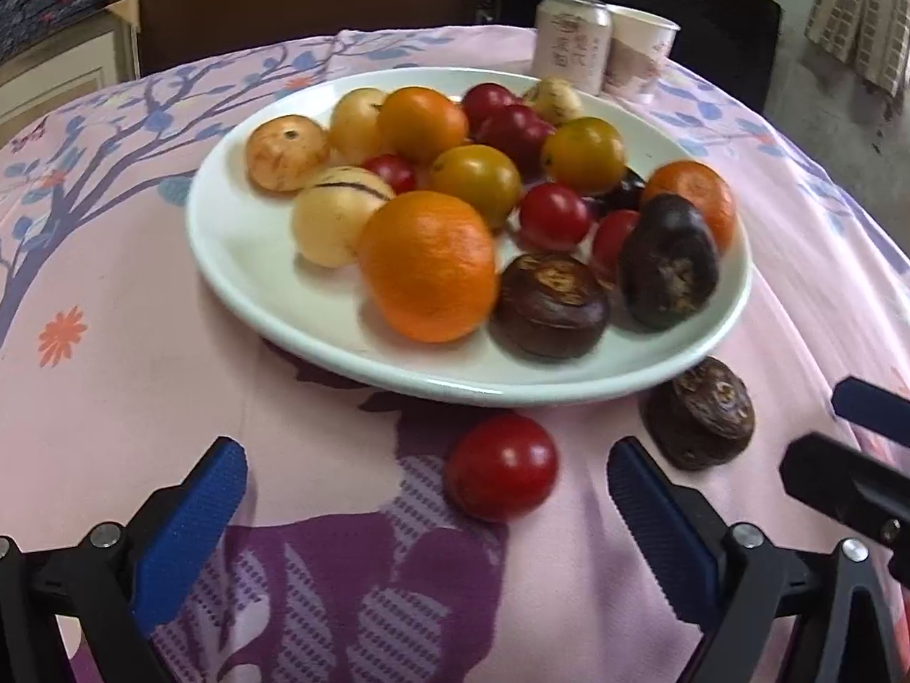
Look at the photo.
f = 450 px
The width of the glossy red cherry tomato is 1.2 inches.
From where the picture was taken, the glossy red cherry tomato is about 4.1 inches away.
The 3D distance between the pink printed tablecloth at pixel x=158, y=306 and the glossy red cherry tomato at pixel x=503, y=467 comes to 6.1 inches.
